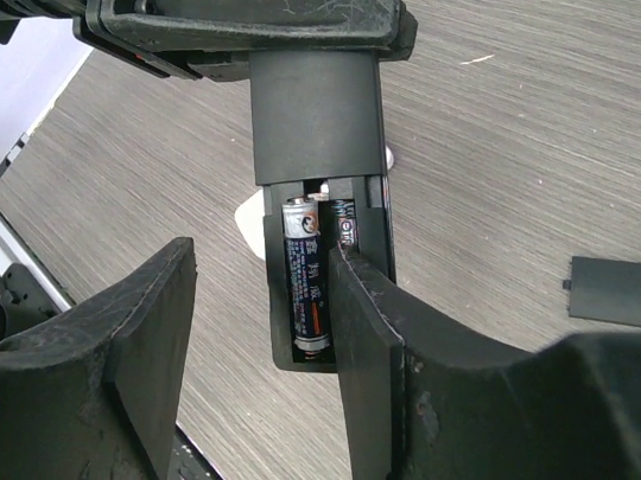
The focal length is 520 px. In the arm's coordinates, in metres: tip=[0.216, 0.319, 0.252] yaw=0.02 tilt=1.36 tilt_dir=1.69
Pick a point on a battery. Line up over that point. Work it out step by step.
Battery: at (300, 228)
Spot straight below the gripper: (261, 255)
Gap right in the picture ~ 0.015 m
Gap up in the picture ~ 0.004 m
Picture right, in the arm's axes = (cos(yaw), sin(yaw)) = (cos(0.02), sin(0.02)) = (1.000, 0.020)
Picture up, in the arm's axes = (-sin(yaw), cos(yaw)) = (-0.020, 1.000)
Move = gap right * picture right + gap up * picture up = 0.015 * (1.000, 0.020) + 0.004 * (-0.020, 1.000) = (0.015, 0.004) m
New position = tip + move = (0.216, 0.319) + (0.015, 0.004) = (0.231, 0.323) m
Length of the move = sqrt(0.015**2 + 0.004**2) = 0.016 m
Lined up before the move (within 0.02 m)? 0.016 < 0.02, so yes
